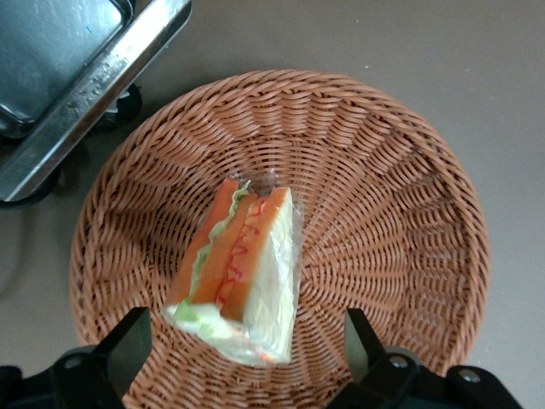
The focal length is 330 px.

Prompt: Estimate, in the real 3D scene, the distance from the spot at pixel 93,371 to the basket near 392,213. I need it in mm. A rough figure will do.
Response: roughly 232 millimeters

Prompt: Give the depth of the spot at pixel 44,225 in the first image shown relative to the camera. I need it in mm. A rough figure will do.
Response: roughly 263 millimeters

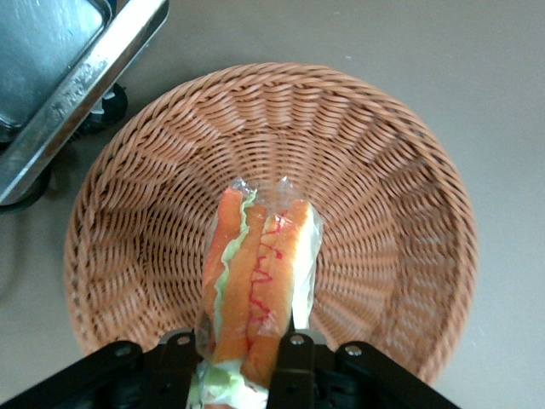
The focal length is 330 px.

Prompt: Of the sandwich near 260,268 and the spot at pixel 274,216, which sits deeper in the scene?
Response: the spot at pixel 274,216

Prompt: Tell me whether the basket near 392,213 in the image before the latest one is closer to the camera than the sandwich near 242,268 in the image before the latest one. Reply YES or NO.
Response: NO

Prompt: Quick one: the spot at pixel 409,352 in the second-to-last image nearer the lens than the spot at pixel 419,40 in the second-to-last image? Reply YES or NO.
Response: YES

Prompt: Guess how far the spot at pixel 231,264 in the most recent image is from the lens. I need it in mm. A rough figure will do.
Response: roughly 144 millimeters

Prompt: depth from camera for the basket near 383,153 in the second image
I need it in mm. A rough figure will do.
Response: roughly 253 millimeters

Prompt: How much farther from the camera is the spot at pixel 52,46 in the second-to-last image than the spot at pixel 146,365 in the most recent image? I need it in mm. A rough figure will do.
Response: 94 millimeters

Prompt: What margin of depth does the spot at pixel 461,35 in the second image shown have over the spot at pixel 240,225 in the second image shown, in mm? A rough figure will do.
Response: roughly 112 millimeters

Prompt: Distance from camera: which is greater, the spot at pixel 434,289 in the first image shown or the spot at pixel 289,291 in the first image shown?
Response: the spot at pixel 434,289 in the first image shown

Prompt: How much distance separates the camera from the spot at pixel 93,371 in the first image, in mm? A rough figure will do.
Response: roughly 100 millimeters

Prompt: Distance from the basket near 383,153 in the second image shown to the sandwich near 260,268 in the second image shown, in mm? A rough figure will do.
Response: roughly 159 millimeters

